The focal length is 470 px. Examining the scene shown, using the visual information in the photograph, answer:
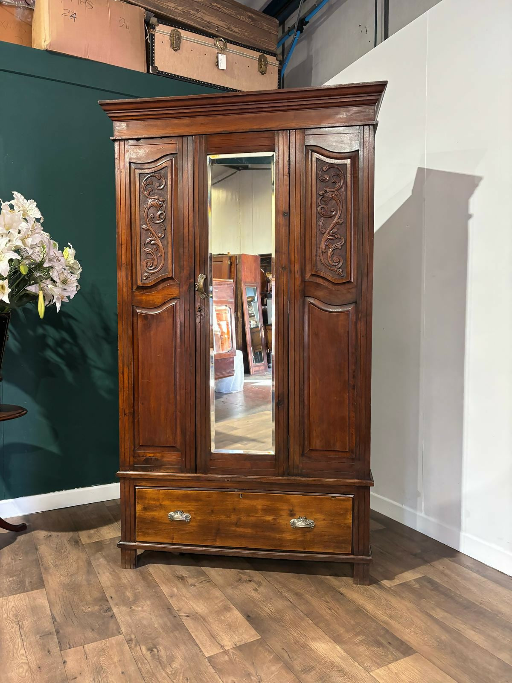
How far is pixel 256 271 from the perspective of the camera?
1978 mm

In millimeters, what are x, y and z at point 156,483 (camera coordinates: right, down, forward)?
(-435, 620, 2051)

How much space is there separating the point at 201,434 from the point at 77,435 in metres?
1.08

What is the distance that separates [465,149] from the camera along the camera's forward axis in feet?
6.96

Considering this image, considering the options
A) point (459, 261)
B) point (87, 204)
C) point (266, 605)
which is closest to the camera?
point (266, 605)

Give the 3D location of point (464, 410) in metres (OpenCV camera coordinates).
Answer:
(0.96, 0.32, 2.17)

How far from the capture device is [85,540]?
232cm

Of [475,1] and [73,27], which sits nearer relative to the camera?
[475,1]

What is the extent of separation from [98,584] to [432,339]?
6.14 ft

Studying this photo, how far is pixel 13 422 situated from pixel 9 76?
73.1 inches

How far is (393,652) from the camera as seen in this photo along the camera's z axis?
1.53 m

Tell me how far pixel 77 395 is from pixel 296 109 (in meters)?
1.93

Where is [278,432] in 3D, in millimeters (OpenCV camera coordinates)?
(95, 384, 1990)

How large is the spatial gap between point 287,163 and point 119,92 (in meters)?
1.42

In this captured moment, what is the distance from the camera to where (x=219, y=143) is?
6.41 ft

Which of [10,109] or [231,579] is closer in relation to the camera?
[231,579]

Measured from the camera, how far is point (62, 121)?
263 cm

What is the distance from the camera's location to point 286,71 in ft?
11.6

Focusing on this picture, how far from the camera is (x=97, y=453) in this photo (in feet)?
9.18

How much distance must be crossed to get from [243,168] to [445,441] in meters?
1.57

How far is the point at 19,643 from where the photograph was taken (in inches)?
62.3

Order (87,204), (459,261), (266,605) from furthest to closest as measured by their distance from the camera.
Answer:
(87,204)
(459,261)
(266,605)
